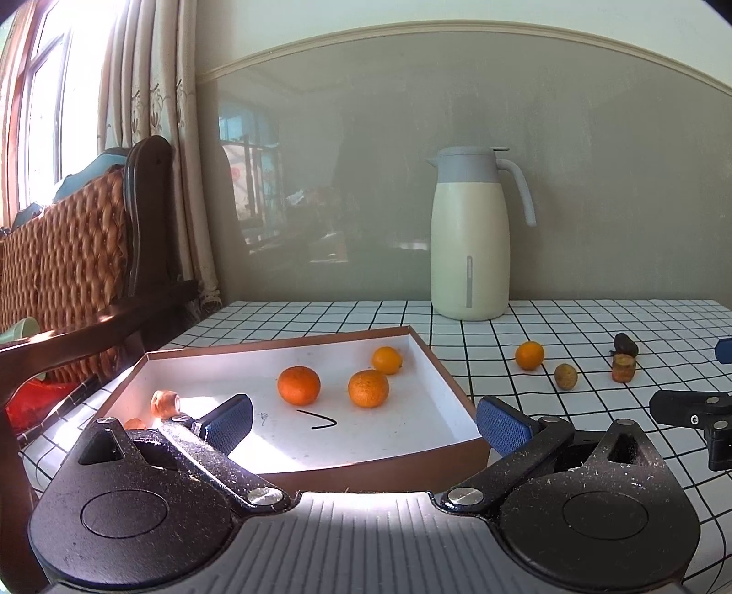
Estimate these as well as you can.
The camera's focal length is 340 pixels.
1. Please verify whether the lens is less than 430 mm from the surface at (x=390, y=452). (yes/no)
Yes.
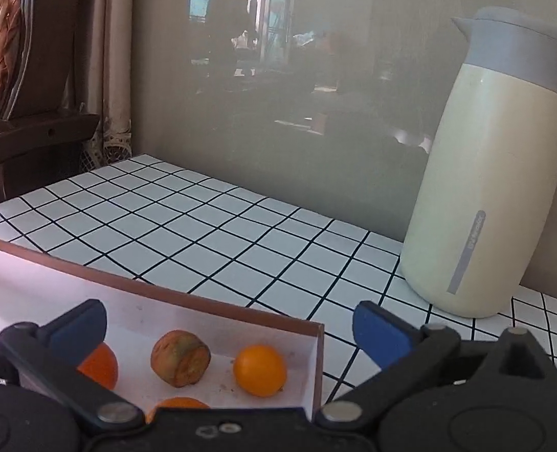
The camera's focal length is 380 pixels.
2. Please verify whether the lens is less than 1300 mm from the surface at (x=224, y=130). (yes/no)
Yes.
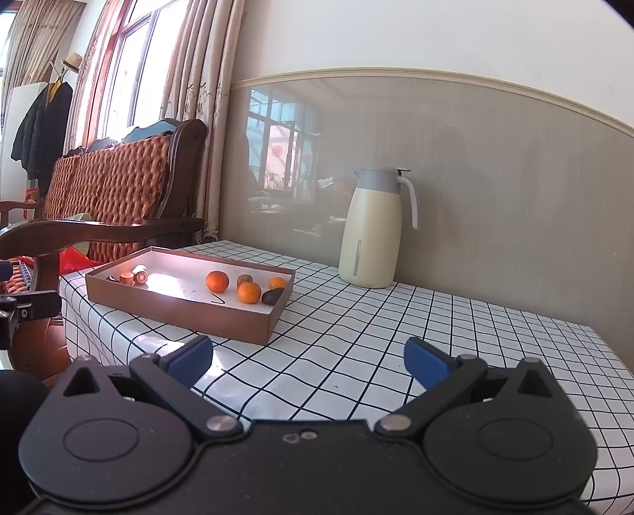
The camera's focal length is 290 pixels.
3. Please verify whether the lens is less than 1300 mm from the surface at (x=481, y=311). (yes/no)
Yes.
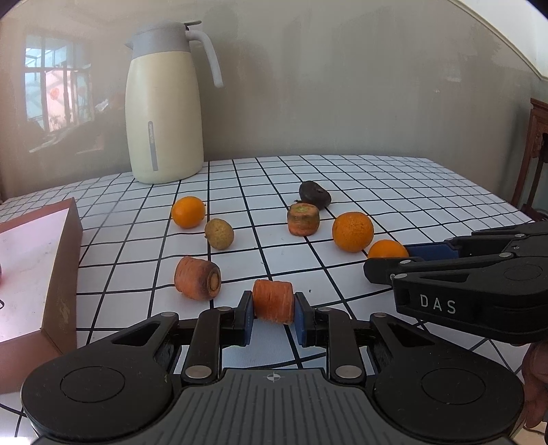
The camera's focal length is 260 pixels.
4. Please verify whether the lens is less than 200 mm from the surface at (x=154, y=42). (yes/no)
No.
